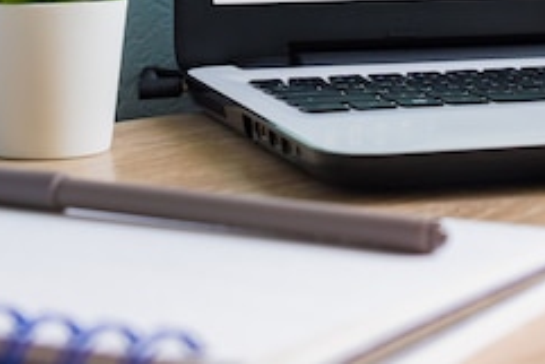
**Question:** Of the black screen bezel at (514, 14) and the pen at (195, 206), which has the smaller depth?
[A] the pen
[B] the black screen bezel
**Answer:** A

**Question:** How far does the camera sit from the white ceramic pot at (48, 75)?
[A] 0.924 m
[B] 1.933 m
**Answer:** A

